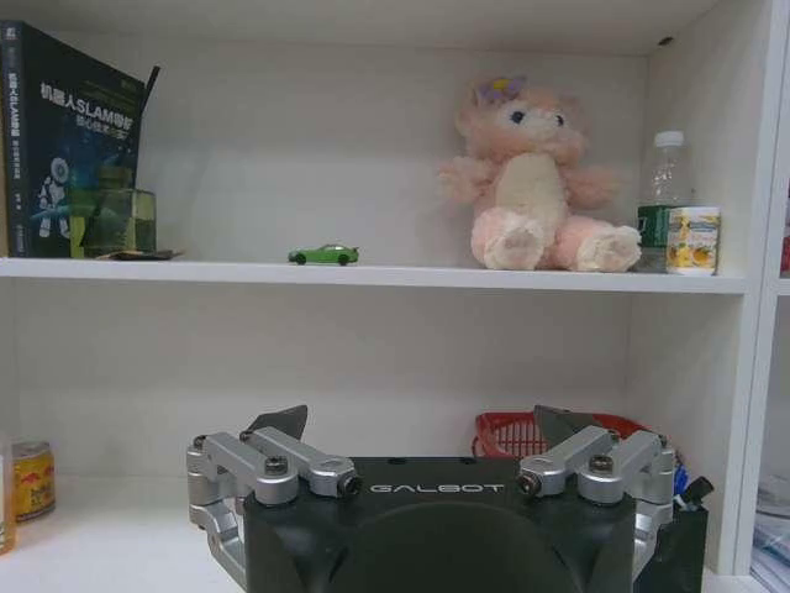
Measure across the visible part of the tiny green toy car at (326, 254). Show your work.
Real span ≈ 8.0 cm
Endpoints: (289, 254), (358, 254)
Span in pixels = 358 − 289 = 69 px
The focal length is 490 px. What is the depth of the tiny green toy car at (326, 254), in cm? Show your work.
Distance from the camera = focal length × real span ÷ span in pixels = 490 × 8.0 ÷ 69 = 56.8 cm
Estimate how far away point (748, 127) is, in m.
0.53
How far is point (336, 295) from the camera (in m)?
0.75
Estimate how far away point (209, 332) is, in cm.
75.1
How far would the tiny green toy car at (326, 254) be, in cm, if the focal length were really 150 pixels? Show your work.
Distance from the camera = focal length × real span ÷ span in pixels = 150 × 8.0 ÷ 69 = 17.4 cm
